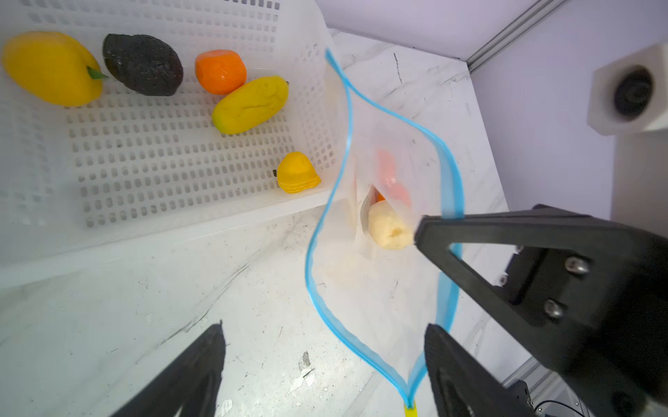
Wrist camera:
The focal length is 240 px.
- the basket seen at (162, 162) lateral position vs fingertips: 201 mm to the left
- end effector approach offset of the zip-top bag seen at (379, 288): 229 mm
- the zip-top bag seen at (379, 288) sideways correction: 89 mm to the right
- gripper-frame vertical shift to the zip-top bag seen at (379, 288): 204 mm down
